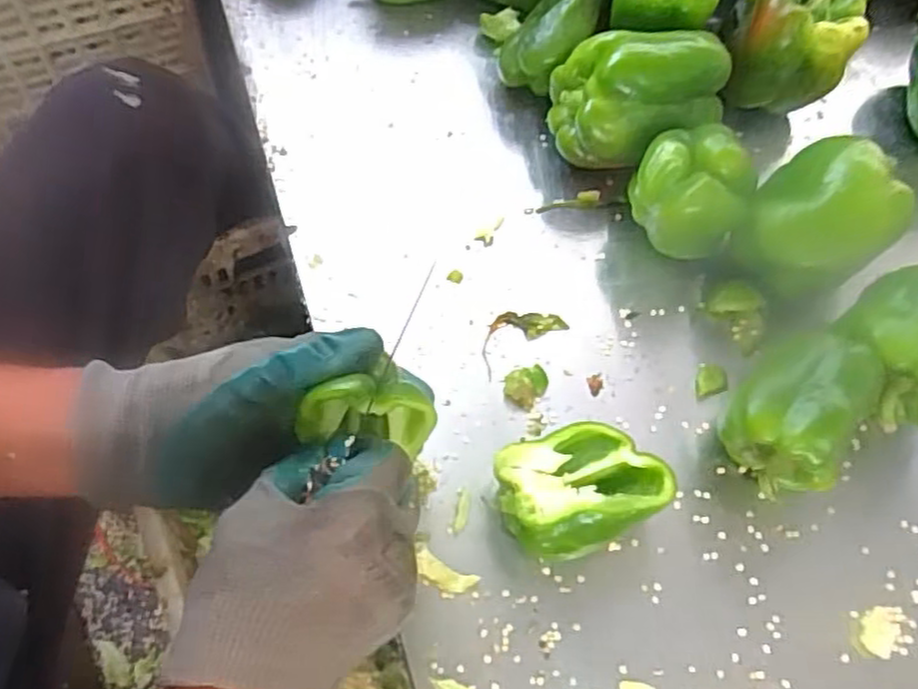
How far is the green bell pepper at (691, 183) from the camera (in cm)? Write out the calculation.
Endpoints: (691, 128), (691, 261)
Physical span ≈ 9.5 cm
Span in pixels = 261 - 128 = 133 px
Focal length ≈ 700 px
Depth = focal length * physical span / span in pixels = 700 * 9.5 / 133 = 50.0 cm
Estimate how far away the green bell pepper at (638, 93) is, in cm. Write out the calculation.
Endpoints: (546, 113), (722, 113)
Physical span ≈ 13.5 cm
Span in pixels = 722 - 546 = 176 px
Depth = focal length * physical span / span in pixels = 700 * 13.5 / 176 = 53.7 cm
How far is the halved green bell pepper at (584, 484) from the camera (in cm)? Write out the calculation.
Endpoints: (502, 524), (669, 467)
Physical span ≈ 10.8 cm
Span in pixels = sqrt((669 - 502)^2 + (524 - 467)^2) = 176 px
Depth = focal length * physical span / span in pixels = 700 * 10.8 / 176 = 43.0 cm
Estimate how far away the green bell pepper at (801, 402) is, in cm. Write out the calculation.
Endpoints: (847, 338), (758, 492)
Physical span ≈ 11.2 cm
Span in pixels = sqrt((847 - 758)^2 + (492 - 338)^2) = 178 px
Depth = focal length * physical span / span in pixels = 700 * 11.2 / 178 = 44.0 cm
